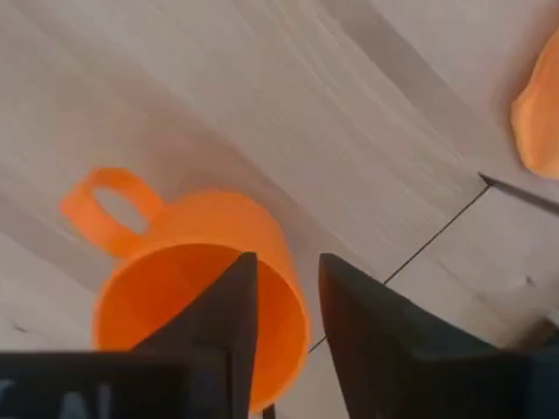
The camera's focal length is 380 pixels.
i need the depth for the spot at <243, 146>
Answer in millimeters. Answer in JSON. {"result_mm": 203}
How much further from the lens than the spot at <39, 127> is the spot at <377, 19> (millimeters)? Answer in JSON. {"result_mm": 44}
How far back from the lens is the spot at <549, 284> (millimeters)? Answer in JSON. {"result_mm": 307}
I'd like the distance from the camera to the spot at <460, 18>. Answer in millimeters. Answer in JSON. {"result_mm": 239}
